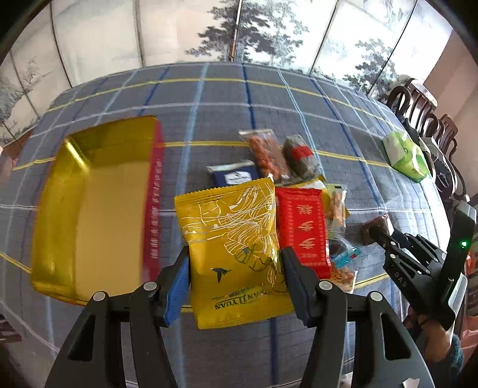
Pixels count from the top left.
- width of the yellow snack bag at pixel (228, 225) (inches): 2.1
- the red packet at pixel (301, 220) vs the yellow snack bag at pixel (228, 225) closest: yellow snack bag
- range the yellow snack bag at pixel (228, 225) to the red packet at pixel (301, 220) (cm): 11.3
